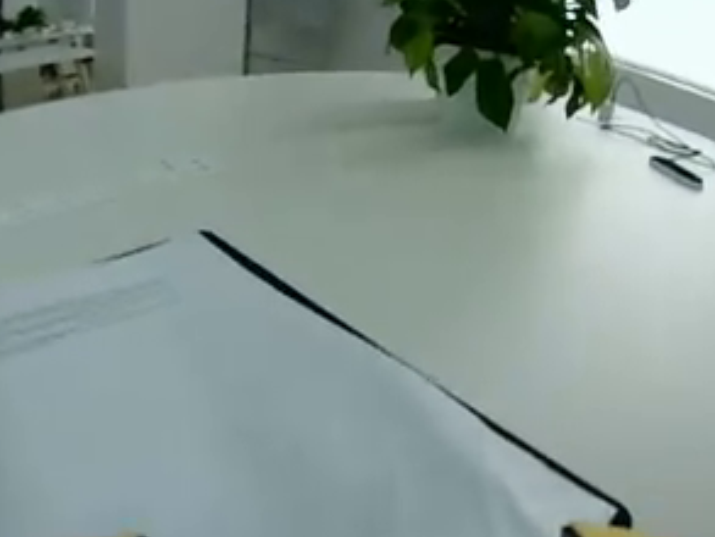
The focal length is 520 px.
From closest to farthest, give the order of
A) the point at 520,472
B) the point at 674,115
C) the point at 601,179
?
the point at 520,472 → the point at 601,179 → the point at 674,115

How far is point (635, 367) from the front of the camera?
10.30 inches

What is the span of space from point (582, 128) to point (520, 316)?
0.824 meters

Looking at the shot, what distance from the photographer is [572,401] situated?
23.3 centimetres

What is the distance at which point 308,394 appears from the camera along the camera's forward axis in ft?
0.690

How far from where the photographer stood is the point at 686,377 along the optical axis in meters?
0.256

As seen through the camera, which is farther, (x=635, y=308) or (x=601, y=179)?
(x=601, y=179)

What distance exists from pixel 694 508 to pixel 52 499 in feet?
0.851

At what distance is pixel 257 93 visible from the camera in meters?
0.871

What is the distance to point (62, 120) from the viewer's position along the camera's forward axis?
0.669 m

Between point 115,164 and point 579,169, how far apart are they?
570 mm

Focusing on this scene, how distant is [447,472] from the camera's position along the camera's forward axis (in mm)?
175

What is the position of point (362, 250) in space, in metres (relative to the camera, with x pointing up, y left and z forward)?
(0.013, -0.003, 0.356)

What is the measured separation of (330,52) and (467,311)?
3.101 meters

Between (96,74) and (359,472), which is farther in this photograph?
(96,74)

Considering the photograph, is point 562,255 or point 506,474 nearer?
point 506,474

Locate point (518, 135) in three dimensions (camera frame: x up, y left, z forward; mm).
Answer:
(216, -257, 779)

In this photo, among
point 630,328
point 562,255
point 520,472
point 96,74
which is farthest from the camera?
point 96,74

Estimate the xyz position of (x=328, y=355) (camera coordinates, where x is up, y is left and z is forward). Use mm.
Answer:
(-40, 14, 237)

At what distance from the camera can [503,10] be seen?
0.640 metres

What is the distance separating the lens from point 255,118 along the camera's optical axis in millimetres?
693

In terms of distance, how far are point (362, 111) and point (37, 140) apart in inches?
19.44

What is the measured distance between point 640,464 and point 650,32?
7.508ft
